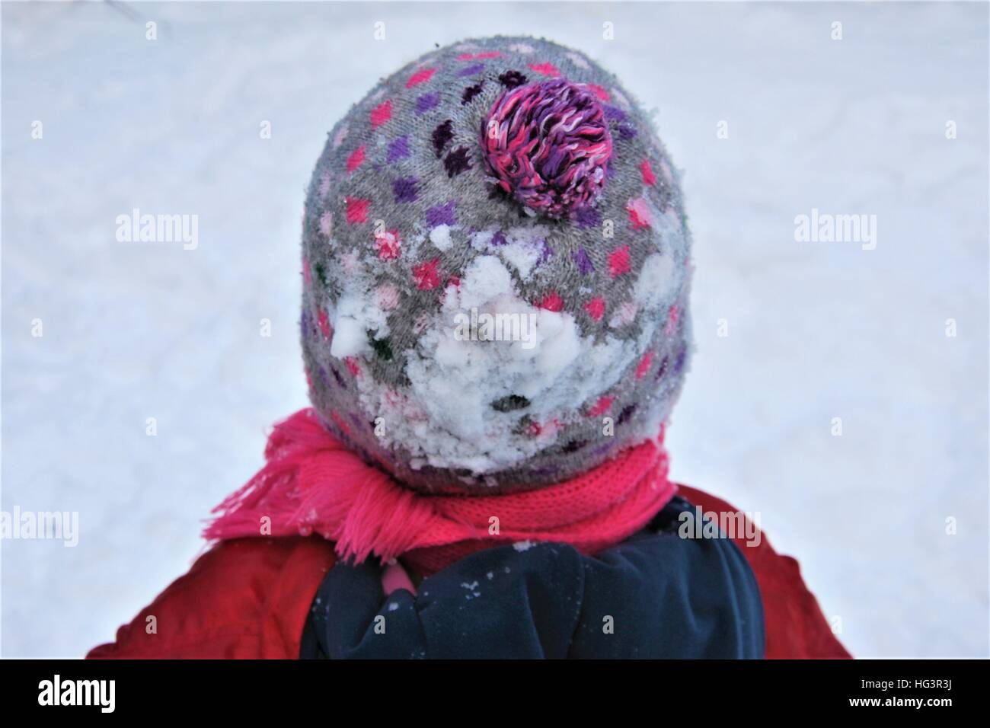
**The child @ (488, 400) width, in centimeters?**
about 30.8 centimeters

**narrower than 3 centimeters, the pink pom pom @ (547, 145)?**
nope

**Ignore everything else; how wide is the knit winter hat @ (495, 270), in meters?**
about 0.181 meters

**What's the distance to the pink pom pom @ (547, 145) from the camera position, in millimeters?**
about 665 millimeters

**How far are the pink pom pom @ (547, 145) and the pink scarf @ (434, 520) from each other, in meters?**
about 0.210 meters

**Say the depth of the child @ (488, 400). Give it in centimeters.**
about 70.9 centimeters

